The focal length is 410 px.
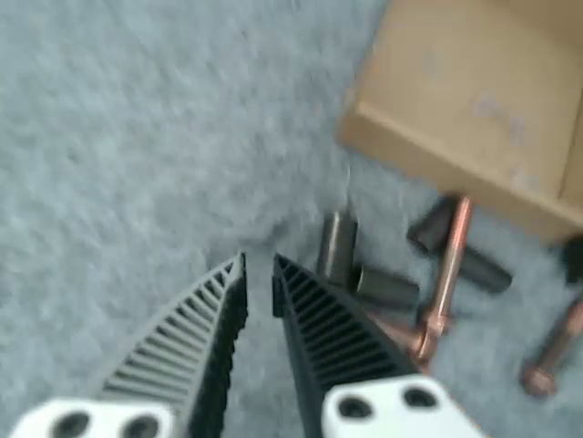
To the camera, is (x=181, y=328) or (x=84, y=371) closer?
(x=181, y=328)

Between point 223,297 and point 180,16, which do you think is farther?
point 180,16

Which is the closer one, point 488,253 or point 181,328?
point 181,328

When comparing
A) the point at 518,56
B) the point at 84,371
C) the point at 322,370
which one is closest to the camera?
the point at 322,370

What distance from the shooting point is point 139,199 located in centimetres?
19.7

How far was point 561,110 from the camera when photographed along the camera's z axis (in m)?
0.253

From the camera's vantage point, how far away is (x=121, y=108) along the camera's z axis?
0.668ft

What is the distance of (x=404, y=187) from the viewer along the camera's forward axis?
225 millimetres

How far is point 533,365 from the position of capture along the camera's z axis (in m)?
0.216

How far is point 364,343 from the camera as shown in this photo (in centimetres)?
8.8

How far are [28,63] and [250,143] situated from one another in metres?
0.115

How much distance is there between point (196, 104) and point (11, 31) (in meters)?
0.098

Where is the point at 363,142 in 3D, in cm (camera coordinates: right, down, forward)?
(3.9, -4.2, 21.6)

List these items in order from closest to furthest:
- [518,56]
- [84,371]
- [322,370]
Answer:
1. [322,370]
2. [84,371]
3. [518,56]

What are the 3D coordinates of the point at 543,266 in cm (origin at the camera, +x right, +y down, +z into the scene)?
(14.1, 2.5, 22.9)

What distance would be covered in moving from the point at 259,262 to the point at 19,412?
0.397 feet

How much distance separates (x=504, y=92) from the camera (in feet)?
0.814

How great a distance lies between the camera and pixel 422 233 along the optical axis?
0.708 ft

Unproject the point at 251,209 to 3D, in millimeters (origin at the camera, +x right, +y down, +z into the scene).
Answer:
(-19, -6, 206)

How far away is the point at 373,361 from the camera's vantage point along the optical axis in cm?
8.5

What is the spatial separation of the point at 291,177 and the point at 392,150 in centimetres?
5.4

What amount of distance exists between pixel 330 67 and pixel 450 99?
0.239 ft

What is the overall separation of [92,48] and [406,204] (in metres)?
0.181
